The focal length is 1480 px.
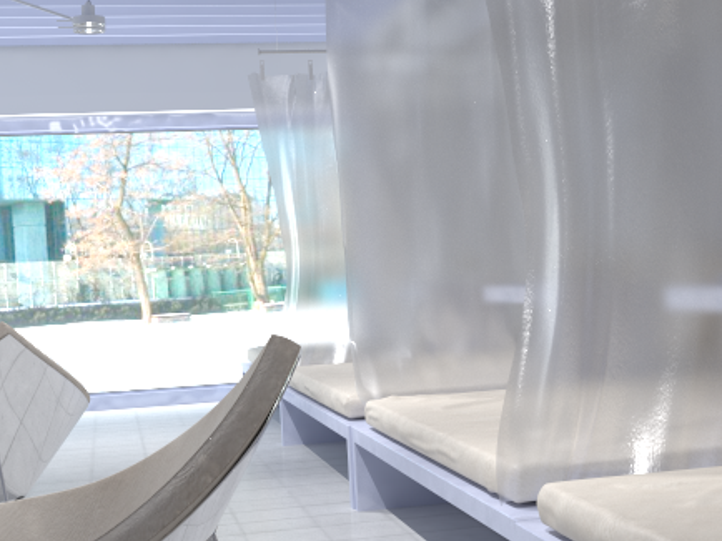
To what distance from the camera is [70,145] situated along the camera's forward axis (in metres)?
11.8

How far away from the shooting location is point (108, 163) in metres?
11.9

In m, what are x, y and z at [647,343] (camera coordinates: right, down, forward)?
(0.62, 0.16, 3.17)

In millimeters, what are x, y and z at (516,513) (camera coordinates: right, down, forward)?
(340, 531, 3203)

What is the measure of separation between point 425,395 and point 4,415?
1.43 meters

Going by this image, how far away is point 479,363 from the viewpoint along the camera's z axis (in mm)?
5398

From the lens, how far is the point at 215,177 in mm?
11999

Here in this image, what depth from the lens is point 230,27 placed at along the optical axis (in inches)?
388

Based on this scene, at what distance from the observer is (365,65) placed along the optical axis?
208 inches

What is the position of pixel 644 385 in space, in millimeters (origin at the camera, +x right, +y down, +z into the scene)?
(615, 250, 3161)

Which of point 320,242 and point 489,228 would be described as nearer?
point 489,228

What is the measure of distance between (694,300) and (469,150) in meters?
2.31

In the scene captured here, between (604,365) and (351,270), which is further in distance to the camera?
(351,270)

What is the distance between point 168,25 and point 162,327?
3186 millimetres

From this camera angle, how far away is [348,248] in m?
5.30

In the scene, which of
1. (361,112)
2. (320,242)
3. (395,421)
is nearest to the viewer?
(395,421)

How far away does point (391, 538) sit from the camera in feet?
15.3

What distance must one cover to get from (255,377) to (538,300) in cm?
116

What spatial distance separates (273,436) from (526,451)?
15.8 ft

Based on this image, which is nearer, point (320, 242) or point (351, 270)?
point (351, 270)

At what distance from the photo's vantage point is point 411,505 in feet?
17.3

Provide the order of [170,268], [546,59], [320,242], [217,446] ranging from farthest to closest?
1. [170,268]
2. [320,242]
3. [546,59]
4. [217,446]

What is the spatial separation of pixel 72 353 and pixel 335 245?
4.83m
